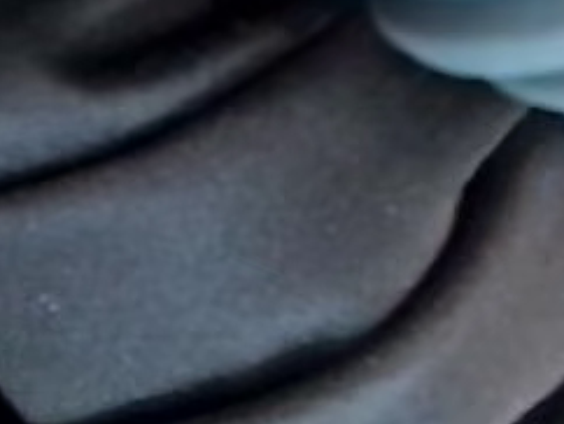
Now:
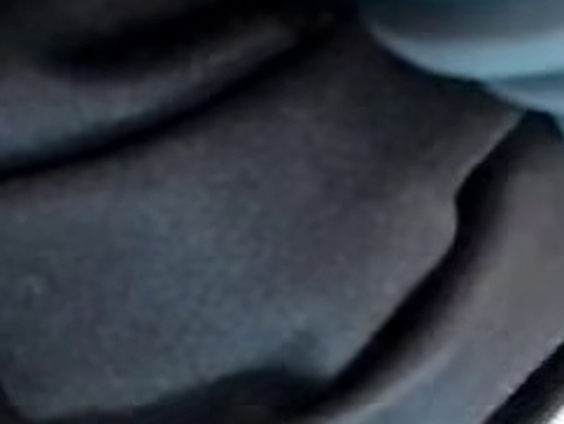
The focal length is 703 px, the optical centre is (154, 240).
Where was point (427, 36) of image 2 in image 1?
on the gripper
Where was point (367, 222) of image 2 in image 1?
moved
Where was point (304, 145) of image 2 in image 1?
moved
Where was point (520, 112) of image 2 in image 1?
on the gripper
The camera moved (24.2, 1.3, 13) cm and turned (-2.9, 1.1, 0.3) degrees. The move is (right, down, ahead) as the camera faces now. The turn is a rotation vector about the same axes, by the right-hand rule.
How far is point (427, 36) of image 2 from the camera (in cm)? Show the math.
Match in image 1: it moves with the camera, so can't triangulate
Depth: about 6.8 cm
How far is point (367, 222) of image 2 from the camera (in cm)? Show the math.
Match in image 1: it moved, so can't triangulate
Depth: about 7.4 cm
